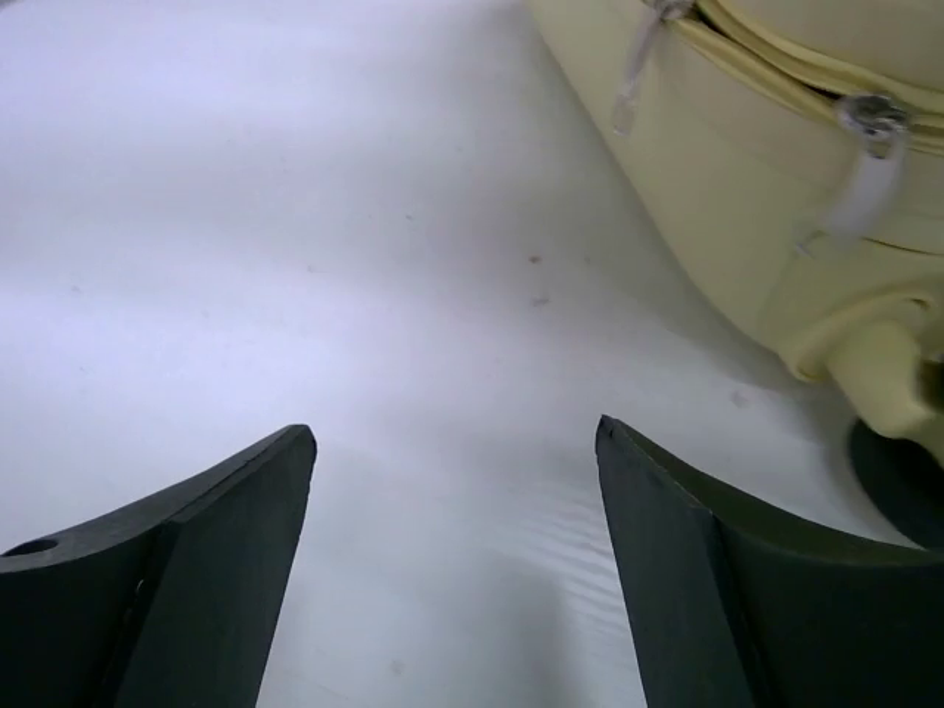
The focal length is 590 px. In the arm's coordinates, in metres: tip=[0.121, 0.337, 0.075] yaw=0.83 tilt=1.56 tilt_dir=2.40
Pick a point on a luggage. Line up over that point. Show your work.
Luggage: at (767, 192)
Where the gripper would land: (475, 526)
Offset right in the picture ~ 0.096 m
Offset up in the picture ~ 0.067 m
Picture right, in the arm's axes = (cos(yaw), sin(yaw)) = (cos(0.83), sin(0.83)) = (0.675, 0.738)
Picture up, in the arm's axes = (-sin(yaw), cos(yaw)) = (-0.738, 0.675)
Move = offset right * picture right + offset up * picture up = 0.096 * (0.675, 0.738) + 0.067 * (-0.738, 0.675) = (0.015, 0.116) m
Target = tip + move = (0.121, 0.337) + (0.015, 0.116) = (0.136, 0.453) m
Length of the move = sqrt(0.015**2 + 0.116**2) = 0.117 m
Lined up before the move (within 0.02 m)? 0.117 >= 0.02, so no
